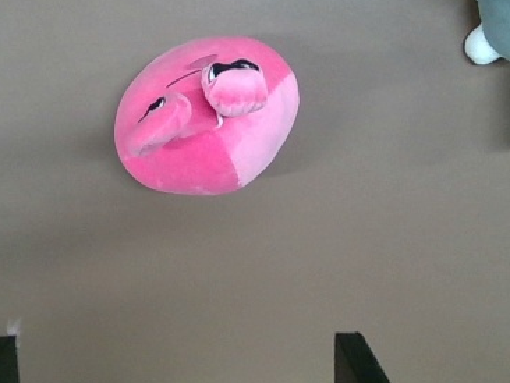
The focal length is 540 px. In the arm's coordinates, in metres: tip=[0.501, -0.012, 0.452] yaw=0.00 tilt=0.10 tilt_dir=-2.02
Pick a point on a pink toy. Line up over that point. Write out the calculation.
Pink toy: at (206, 114)
Spot straight below the gripper: (212, 143)
Gap right in the image ≈ -0.004 m
Gap up in the image ≈ 0.026 m
Image right, in the arm's axes = (cos(yaw), sin(yaw)) = (cos(0.00), sin(0.00)) = (1.000, 0.000)
Image up, in the arm's axes = (-sin(yaw), cos(yaw)) = (0.000, 1.000)
Move = gap right · image right + gap up · image up = -0.004 · (1.000, 0.000) + 0.026 · (0.000, 1.000) = (-0.004, 0.026) m
New position = tip + move = (0.501, -0.012) + (-0.004, 0.026) = (0.497, 0.014) m
Distance to move = √((-0.004)² + 0.026²) = 0.026 m
Lined up to begin with (within 0.02 m)? 0.026 ≥ 0.02, so no
